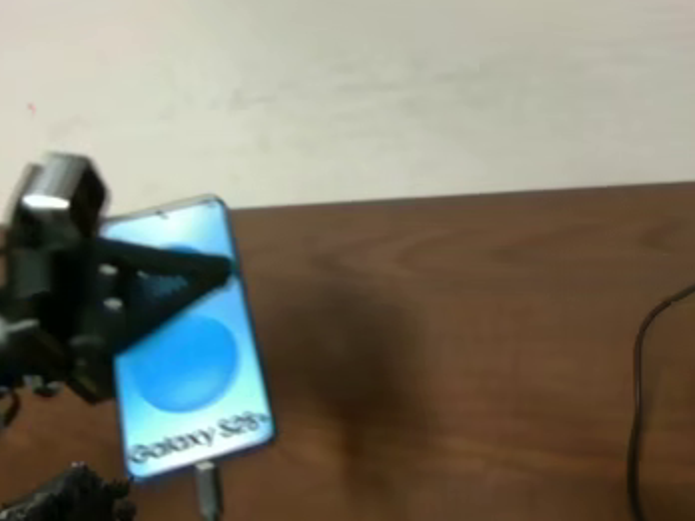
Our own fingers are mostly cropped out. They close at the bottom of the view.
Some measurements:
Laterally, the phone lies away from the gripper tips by 4 inches left.
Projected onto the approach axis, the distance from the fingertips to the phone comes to 8 inches.
